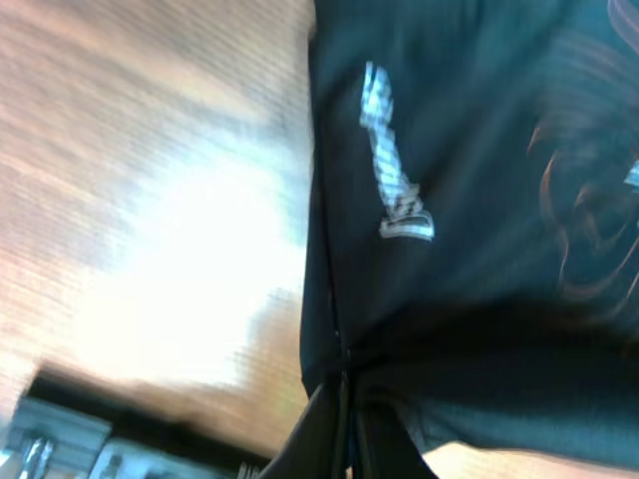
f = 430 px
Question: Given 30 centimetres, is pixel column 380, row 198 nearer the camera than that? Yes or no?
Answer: Yes.

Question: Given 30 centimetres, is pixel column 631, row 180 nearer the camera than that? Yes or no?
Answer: Yes.

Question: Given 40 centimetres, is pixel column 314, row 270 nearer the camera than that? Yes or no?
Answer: Yes.

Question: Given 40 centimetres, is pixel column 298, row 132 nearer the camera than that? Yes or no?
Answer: Yes.

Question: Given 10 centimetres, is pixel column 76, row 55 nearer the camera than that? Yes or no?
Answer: No.

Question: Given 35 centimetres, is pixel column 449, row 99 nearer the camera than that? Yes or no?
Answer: Yes.

